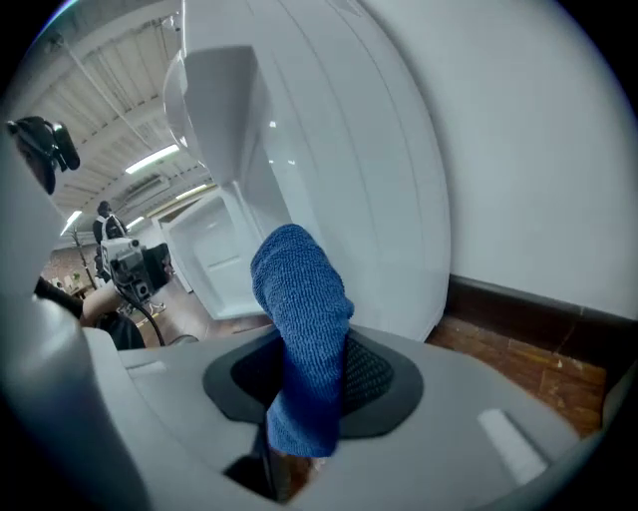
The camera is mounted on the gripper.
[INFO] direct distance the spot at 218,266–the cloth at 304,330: 44.8cm
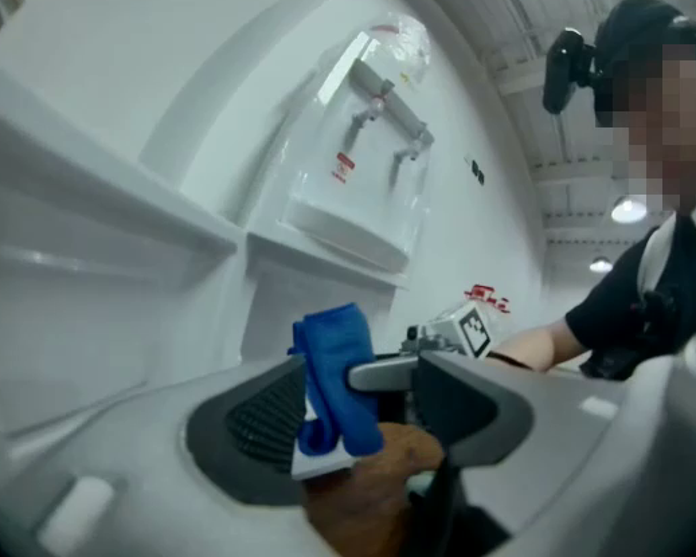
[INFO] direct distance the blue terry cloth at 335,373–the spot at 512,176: 251.1cm
